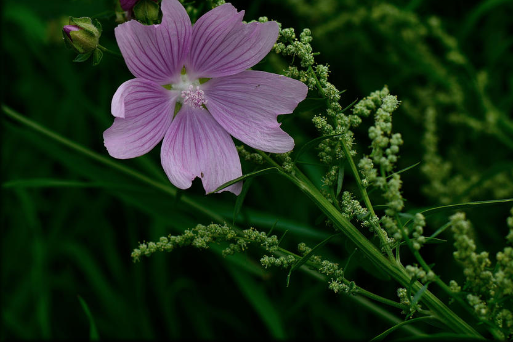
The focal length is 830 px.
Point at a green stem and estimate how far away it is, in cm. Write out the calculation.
Pixel: (375, 253)
Edges: (268, 156), (480, 336)
Size in pixels = sqrt((480 - 268)^2 + (336 - 156)^2) = 278 px
Real size: about 7.7 cm
Distance from the camera = focal length * real size / size in pixels = 830 * 7.7 / 278 = 23.0 cm
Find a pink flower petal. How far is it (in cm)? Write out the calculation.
Pixel: (255, 106)
Edges: (201, 86), (289, 113)
Size in pixels = sqrt((289 - 201)^2 + (113 - 86)^2) = 92 px
Real size: about 2.7 cm
Distance from the camera = focal length * real size / size in pixels = 830 * 2.7 / 92 = 24.4 cm
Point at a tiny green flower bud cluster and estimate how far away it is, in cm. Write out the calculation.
Pixel: (326, 92)
Edges: (292, 28), (332, 199)
Size in pixels = sqrt((332 - 292)^2 + (199 - 28)^2) = 176 px
Real size: about 5.0 cm
Distance from the camera = focal length * real size / size in pixels = 830 * 5.0 / 176 = 23.6 cm
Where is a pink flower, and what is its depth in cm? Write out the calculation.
Pixel: (199, 94)
Edges: (114, 94), (305, 94)
Size in pixels = 305 - 114 = 191 px
Real size: about 5.6 cm
Distance from the camera = focal length * real size / size in pixels = 830 * 5.6 / 191 = 24.3 cm
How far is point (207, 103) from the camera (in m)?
0.26
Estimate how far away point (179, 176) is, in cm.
23.9
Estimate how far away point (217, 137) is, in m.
0.25
